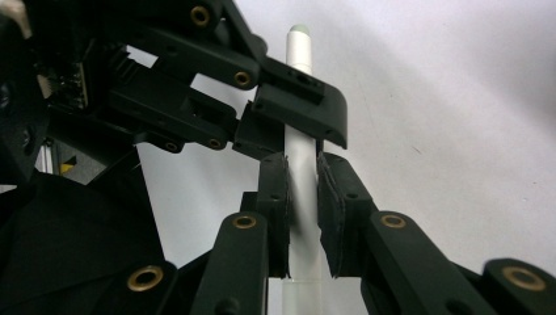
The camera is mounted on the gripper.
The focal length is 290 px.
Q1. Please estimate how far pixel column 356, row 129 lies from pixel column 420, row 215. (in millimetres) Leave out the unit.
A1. 62

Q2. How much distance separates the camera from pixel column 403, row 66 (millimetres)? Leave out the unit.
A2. 182

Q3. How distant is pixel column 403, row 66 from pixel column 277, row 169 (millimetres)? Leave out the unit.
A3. 139

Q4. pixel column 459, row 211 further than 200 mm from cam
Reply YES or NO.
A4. NO.

